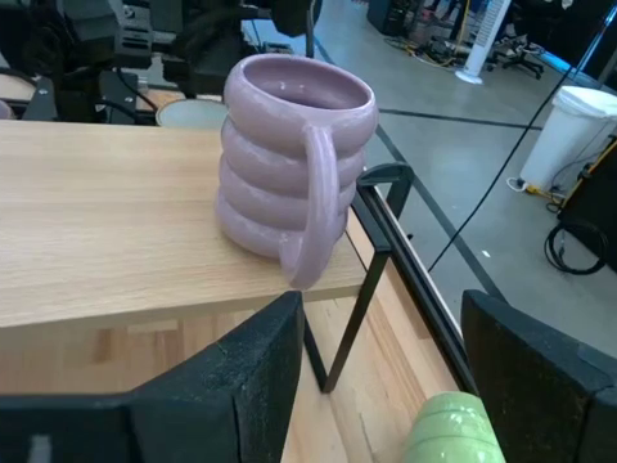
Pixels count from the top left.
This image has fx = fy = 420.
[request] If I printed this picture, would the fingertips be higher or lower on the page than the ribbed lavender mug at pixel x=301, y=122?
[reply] Lower
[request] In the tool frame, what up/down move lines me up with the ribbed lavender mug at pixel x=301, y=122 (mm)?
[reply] Up: 35 millimeters
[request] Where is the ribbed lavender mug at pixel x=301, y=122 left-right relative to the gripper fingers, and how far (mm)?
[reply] Left: 33 millimeters
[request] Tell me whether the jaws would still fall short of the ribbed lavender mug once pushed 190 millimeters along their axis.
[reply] No
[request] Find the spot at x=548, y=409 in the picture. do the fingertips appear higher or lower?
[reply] Higher
